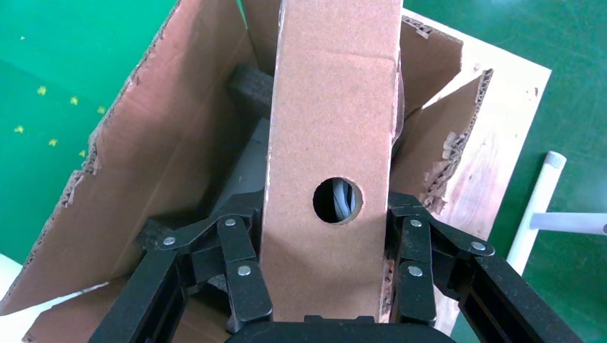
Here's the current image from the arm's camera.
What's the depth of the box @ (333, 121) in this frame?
12.2 centimetres
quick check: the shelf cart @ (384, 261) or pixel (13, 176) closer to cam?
I can't see the shelf cart here.
